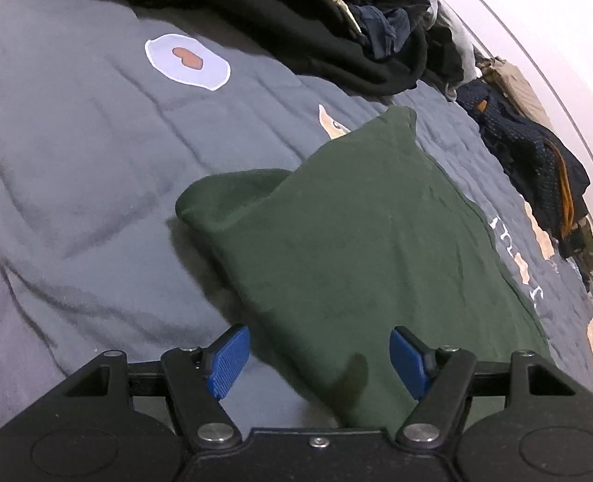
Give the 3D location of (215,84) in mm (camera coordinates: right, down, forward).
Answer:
(-60, -112, 231)

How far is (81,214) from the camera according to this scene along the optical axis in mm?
139

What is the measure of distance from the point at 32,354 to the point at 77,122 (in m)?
0.117

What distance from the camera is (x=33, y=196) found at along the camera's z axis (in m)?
0.126

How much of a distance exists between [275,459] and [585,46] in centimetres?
194.8

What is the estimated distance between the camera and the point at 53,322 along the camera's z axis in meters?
0.119

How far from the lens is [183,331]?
0.149 metres

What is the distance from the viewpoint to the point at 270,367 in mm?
163

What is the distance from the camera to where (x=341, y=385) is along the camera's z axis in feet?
0.527

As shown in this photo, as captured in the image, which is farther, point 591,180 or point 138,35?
point 591,180

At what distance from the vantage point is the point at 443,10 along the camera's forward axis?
0.570 meters

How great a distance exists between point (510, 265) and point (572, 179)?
2.210 ft

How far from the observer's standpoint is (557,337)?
499 mm

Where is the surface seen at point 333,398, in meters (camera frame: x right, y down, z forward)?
(0.017, 0.077, 0.160)

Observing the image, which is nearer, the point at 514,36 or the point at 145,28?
the point at 145,28

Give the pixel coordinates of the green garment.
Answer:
(370, 237)

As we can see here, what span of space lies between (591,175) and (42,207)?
1948mm

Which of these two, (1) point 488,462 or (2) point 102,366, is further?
(2) point 102,366
